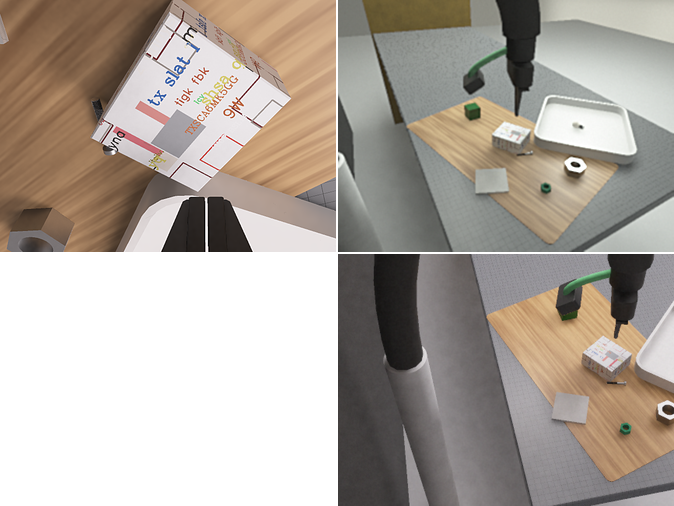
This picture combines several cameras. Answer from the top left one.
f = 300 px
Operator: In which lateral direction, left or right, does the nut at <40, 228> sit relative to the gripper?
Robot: left
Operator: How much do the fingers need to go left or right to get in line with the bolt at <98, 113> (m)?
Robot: 0.061 meters to the left
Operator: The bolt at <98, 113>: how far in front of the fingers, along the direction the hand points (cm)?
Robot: 6.8 centimeters
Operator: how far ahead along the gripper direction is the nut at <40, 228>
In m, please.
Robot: 0.056 meters
